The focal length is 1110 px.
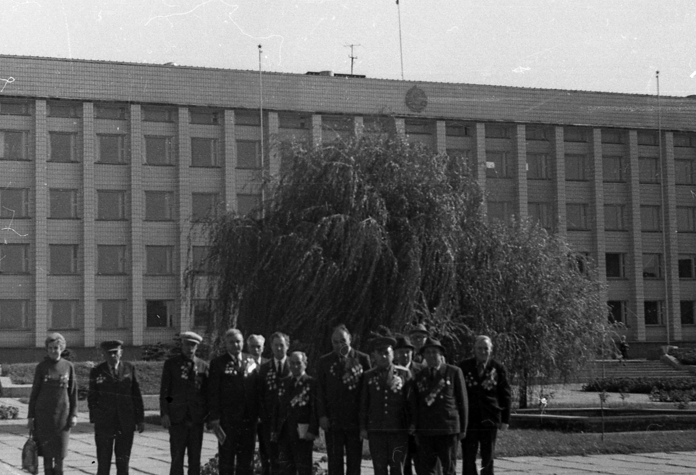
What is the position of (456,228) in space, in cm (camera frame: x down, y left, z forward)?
(-18, -212, 2172)

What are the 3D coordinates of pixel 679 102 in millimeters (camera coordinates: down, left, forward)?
(-7408, -18218, 61192)

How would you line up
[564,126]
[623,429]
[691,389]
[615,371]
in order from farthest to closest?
[564,126], [615,371], [691,389], [623,429]

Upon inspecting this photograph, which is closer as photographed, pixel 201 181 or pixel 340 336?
pixel 340 336

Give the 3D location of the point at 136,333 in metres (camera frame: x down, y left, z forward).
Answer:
(4.53, 9.99, 52.23)

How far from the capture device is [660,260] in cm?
6015

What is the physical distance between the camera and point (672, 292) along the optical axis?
59.7m

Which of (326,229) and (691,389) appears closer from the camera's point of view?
(326,229)

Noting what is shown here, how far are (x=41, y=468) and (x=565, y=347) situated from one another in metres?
16.8

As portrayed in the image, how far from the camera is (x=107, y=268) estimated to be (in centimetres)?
5236

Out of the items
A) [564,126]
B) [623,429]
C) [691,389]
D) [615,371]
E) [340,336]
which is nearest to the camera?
[340,336]

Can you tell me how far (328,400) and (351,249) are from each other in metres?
10.2

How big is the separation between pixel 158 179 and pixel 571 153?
72.6ft

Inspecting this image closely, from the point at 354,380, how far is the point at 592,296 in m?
22.2

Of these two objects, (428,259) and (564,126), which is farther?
(564,126)

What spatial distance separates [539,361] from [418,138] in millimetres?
30333

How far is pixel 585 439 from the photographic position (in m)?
17.2

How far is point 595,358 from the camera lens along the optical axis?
1257 inches

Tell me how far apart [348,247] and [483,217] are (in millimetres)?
4039

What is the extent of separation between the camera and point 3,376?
41408 mm

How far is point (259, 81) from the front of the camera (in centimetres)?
5424

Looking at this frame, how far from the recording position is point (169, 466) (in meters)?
14.7

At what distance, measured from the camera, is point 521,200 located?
57982 mm
